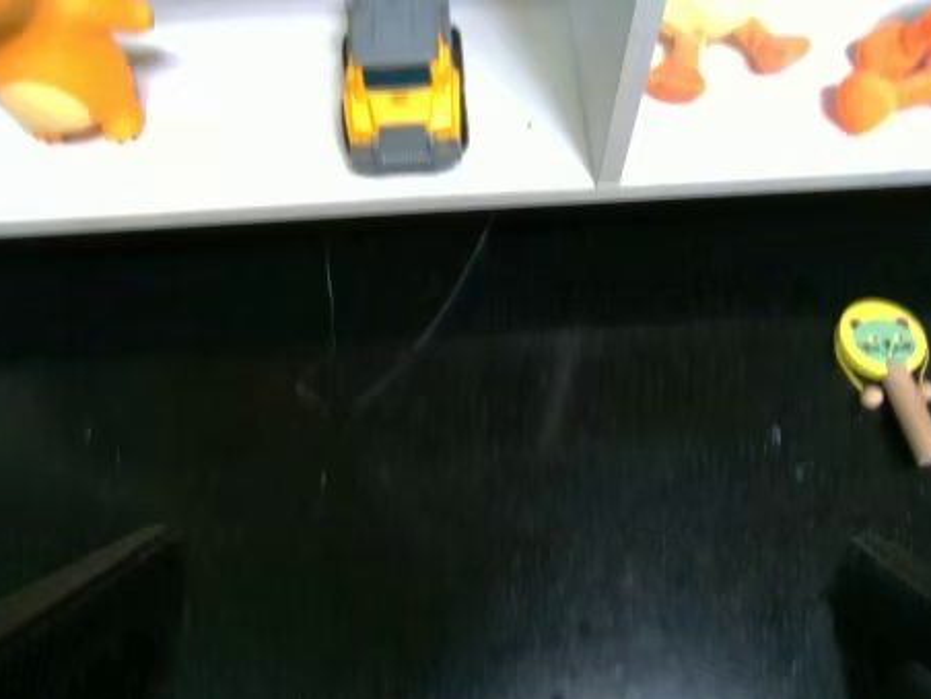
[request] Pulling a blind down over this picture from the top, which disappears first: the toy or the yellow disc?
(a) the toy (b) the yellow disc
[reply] a
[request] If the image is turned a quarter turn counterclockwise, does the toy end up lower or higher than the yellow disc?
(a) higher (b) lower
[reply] b
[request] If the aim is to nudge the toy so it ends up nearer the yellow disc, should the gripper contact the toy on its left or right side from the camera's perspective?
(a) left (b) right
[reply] a
